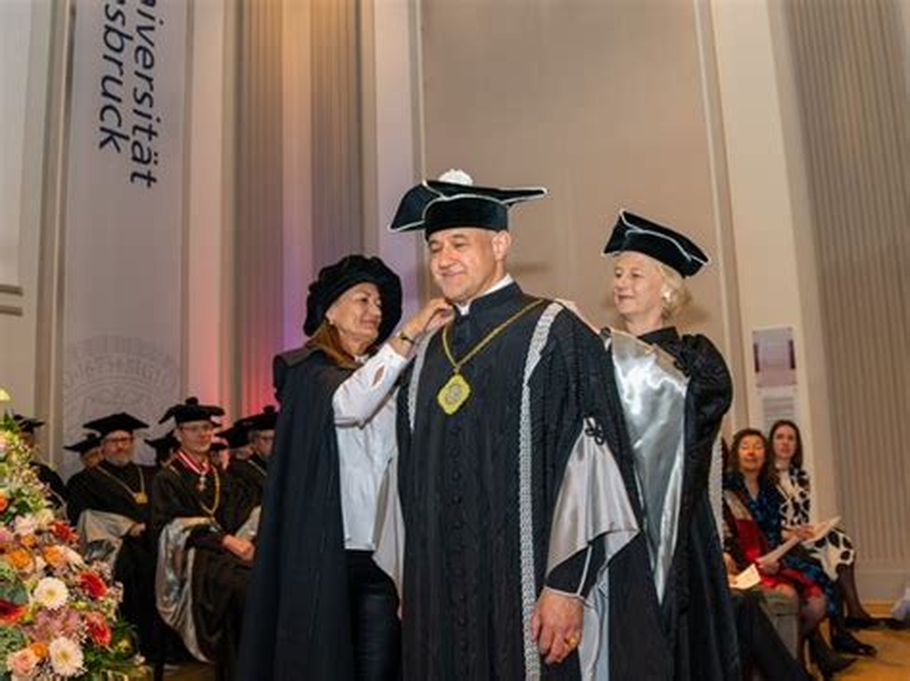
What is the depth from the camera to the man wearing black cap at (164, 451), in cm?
703.5
